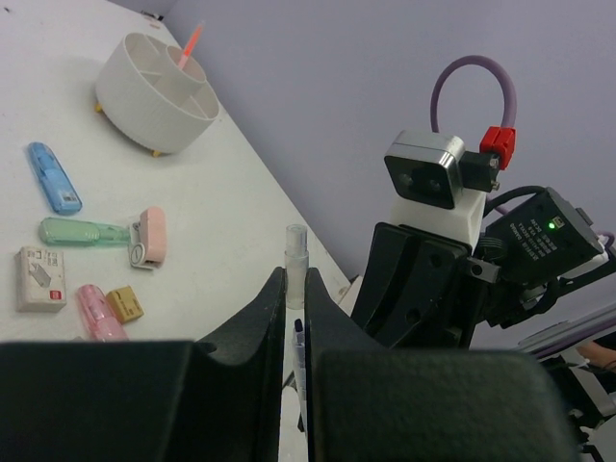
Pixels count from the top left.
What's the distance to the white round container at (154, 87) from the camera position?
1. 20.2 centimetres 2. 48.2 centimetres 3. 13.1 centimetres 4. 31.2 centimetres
2

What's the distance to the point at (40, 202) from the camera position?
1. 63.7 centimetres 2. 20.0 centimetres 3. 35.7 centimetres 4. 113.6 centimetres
3

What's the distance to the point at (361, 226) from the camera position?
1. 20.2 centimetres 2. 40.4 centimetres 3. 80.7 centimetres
3

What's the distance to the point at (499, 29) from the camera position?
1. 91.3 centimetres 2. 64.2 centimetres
2

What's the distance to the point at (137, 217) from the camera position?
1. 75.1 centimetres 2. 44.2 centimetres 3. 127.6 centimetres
2

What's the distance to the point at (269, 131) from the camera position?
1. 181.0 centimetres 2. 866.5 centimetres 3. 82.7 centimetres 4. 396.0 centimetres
3

